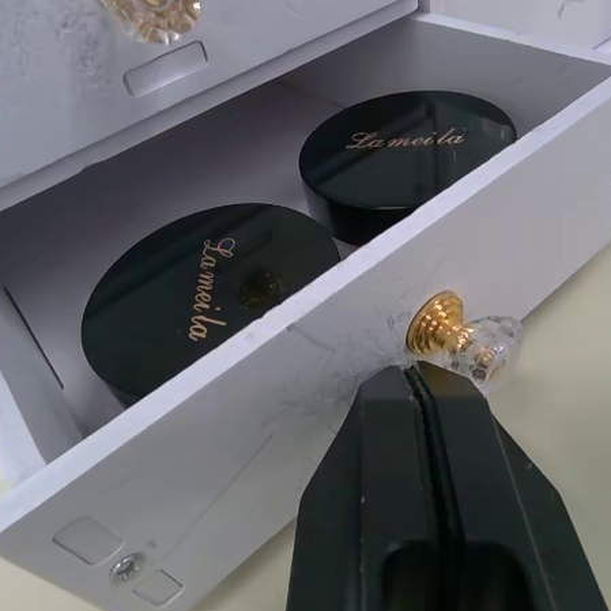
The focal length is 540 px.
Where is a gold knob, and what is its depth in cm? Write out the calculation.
Pixel: (478, 347)
Edges: (419, 311), (510, 361)
Size in pixels = √((510 − 419)² + (361 − 311)²) = 104 px
Actual size ≈ 1.9 cm
Distance = focal length × actual size / size in pixels = 540 × 1.9 / 104 = 9.9 cm
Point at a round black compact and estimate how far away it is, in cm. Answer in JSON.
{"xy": [384, 155], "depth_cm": 11.8}
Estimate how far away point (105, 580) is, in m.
0.076
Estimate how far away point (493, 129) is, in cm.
11.9
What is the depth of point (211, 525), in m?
0.086
